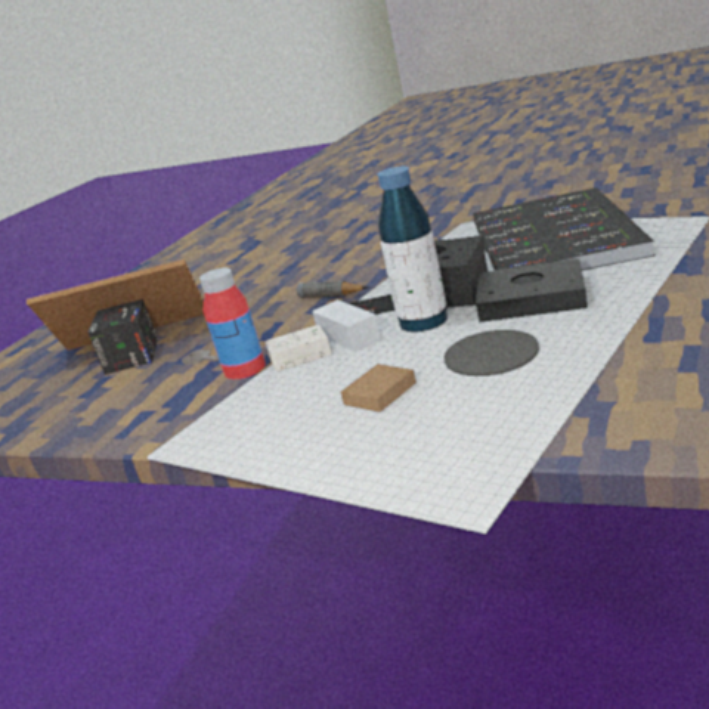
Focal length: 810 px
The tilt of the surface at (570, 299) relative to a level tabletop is 89°.
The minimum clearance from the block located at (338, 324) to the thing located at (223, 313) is 66 millimetres.
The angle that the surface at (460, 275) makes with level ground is 89°.
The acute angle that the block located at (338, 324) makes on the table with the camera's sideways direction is 58°.
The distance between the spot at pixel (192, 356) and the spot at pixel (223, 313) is 119 millimetres.
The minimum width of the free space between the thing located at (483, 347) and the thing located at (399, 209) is 49 millimetres.
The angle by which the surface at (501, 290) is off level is 0°.
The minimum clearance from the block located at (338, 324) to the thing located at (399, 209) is 26 millimetres.
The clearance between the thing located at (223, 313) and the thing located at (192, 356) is 16 millimetres.
